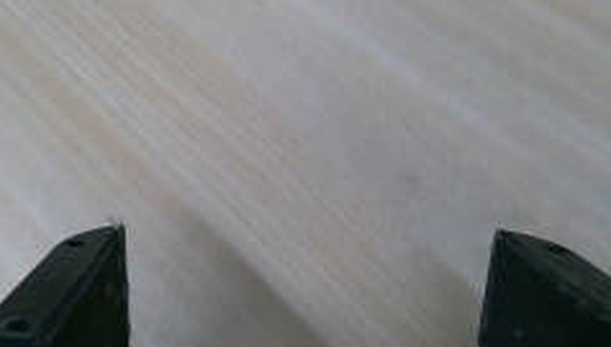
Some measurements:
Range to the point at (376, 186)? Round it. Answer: Roughly 13 centimeters
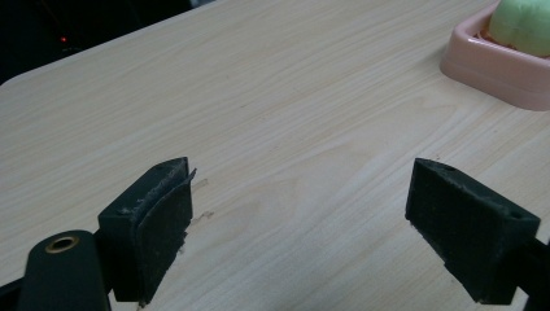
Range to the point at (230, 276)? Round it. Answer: Roughly 15 centimeters
